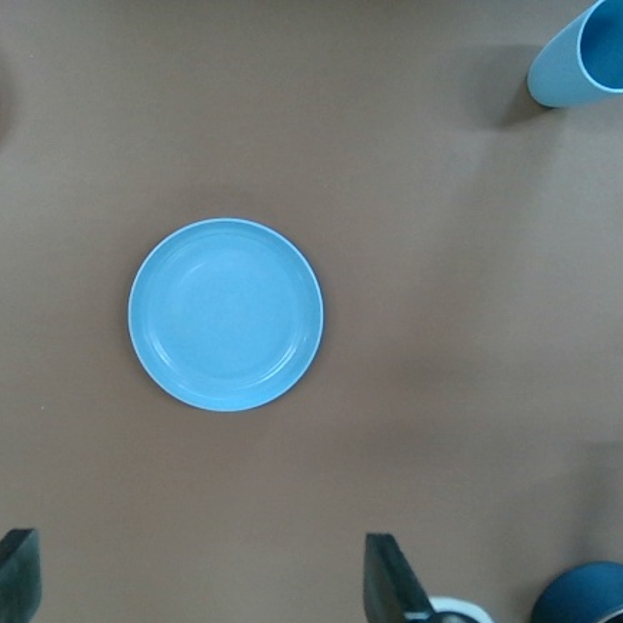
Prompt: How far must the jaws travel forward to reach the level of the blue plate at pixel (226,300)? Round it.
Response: 43 cm

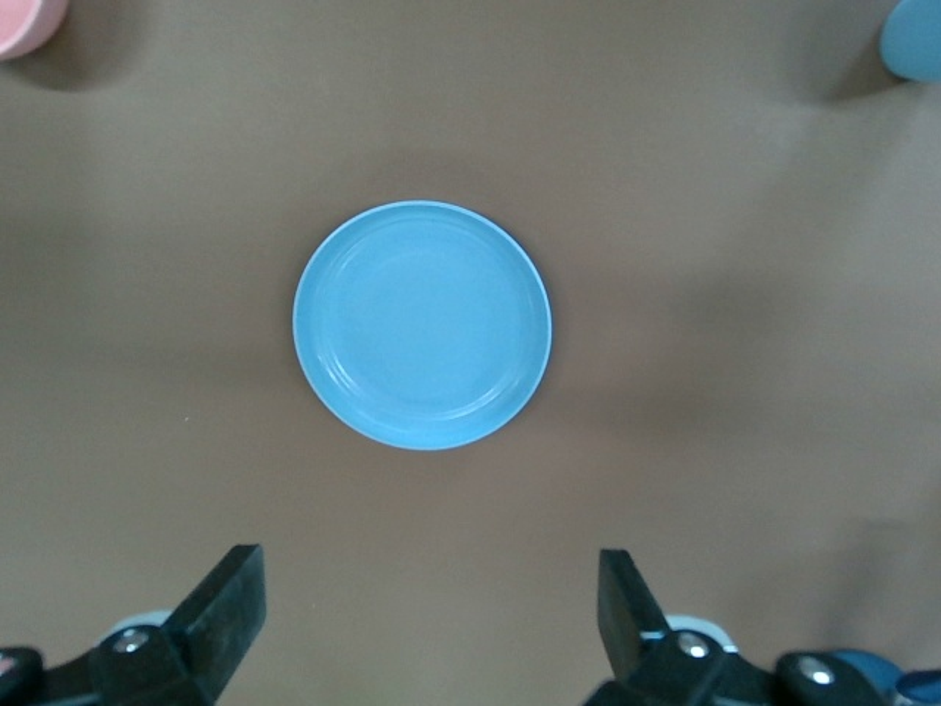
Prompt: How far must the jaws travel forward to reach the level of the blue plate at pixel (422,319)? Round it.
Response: 30 cm

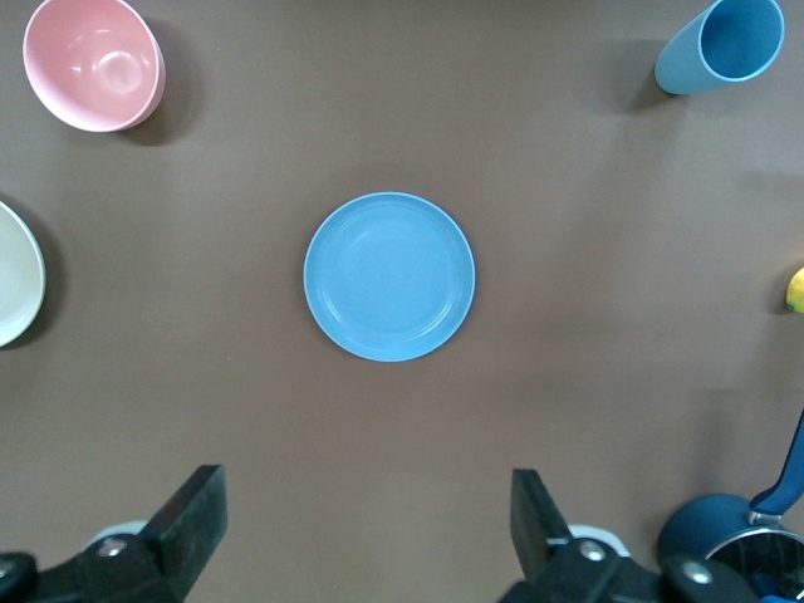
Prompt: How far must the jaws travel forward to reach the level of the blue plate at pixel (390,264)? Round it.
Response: 43 cm

